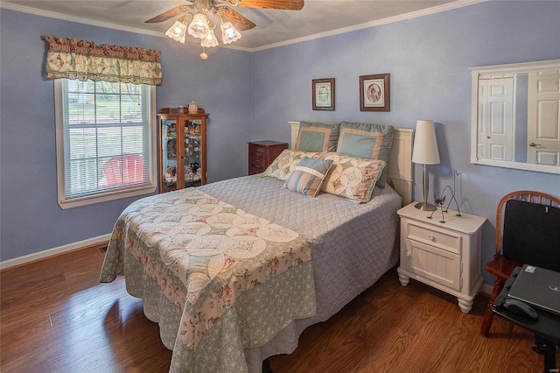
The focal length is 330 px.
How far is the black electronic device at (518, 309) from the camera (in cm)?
131.7
